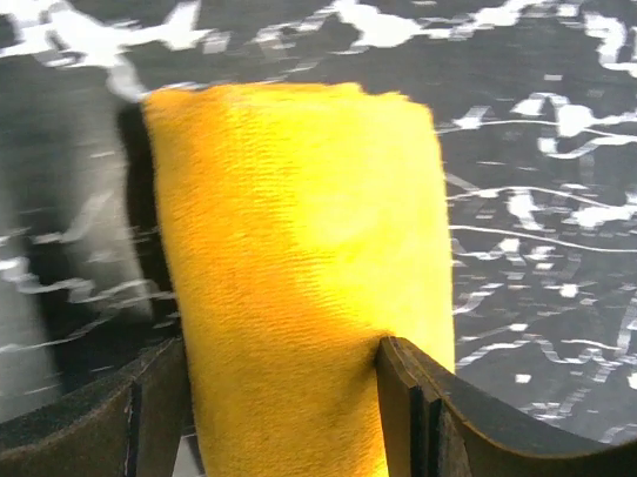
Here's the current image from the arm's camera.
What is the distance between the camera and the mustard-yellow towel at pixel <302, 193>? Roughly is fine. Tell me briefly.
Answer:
About 126 mm from the camera.
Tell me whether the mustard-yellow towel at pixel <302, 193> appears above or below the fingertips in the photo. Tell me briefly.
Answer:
The mustard-yellow towel at pixel <302, 193> appears above the fingertips in the photo.
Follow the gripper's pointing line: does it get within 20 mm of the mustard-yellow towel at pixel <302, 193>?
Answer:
no
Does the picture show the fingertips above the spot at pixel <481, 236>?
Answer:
No.
